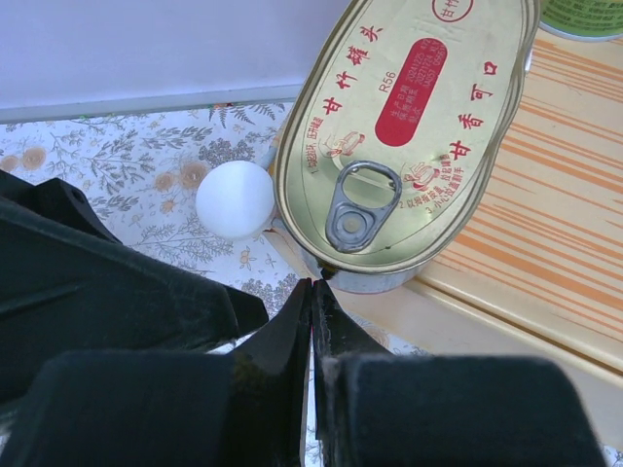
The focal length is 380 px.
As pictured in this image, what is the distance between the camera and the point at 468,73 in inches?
5.62

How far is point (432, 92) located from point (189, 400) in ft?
0.46

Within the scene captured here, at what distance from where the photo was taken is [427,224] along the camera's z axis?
129 millimetres

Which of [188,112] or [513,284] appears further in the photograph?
[188,112]

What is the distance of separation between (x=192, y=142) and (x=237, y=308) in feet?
1.47

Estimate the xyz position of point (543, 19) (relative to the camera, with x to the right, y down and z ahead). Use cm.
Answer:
(11.0, -10.5, 18.2)

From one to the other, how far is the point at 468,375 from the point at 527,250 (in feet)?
0.48

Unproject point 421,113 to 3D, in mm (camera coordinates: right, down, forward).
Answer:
(39, -46, 140)

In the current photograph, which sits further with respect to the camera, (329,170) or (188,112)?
(188,112)

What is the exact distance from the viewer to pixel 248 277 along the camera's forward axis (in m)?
0.48

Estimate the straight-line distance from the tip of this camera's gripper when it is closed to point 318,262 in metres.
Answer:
0.02

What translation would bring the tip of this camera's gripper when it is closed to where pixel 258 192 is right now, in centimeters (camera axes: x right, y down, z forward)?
(-2.4, -3.8, 1.7)

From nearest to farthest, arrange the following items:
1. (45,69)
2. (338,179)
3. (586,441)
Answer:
(586,441), (338,179), (45,69)

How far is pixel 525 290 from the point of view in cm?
15.2

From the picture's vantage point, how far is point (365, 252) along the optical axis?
0.13 meters

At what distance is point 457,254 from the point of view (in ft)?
0.52

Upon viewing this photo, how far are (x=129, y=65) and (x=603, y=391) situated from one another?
1.966 feet

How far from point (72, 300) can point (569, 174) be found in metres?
0.19

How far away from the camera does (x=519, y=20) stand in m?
0.15

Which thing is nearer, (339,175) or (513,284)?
(339,175)

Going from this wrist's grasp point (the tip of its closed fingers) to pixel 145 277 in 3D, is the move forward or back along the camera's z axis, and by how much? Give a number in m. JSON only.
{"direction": "back", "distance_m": 0.056}

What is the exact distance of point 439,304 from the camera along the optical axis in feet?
0.51

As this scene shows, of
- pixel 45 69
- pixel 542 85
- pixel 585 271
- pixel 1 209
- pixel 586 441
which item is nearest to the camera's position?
pixel 586 441

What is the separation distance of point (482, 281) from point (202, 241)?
0.41 m

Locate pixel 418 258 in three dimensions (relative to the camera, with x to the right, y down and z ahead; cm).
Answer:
(3.4, 0.7, 12.7)

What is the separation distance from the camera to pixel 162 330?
3.59 inches

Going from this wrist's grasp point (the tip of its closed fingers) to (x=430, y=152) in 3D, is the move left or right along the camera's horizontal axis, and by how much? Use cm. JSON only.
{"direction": "right", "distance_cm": 4.2}
